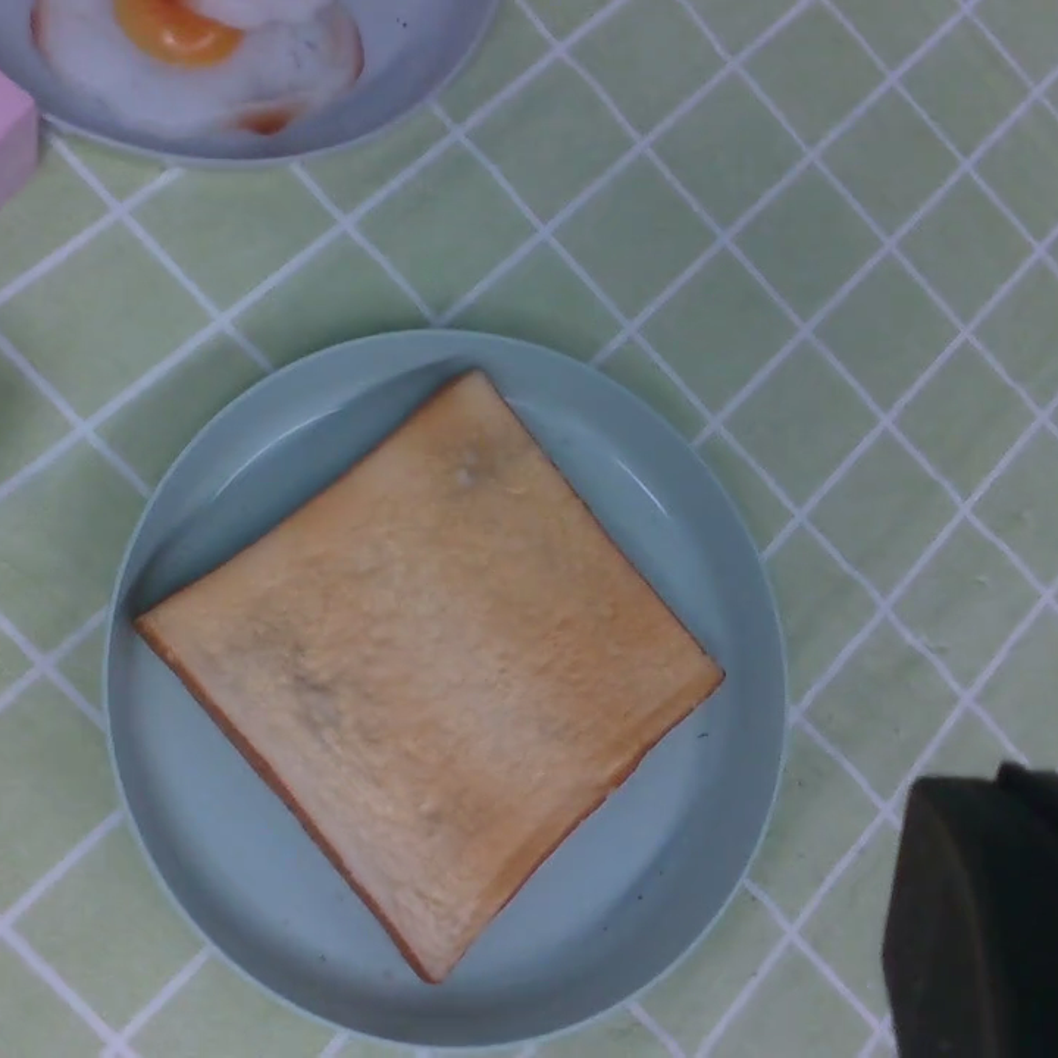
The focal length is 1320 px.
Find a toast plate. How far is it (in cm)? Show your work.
Position in the image: (626, 894)
Endpoints: (105, 689), (783, 689)
Size in the image = 783 - 105 = 678 px
Actual size ≈ 18.4 cm
Distance from the camera = focal length · actual size / size in the image = 1320 · 18.4 / 678 = 35.8 cm
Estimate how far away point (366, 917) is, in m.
0.338
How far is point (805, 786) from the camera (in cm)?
39.0
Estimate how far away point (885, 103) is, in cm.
45.5
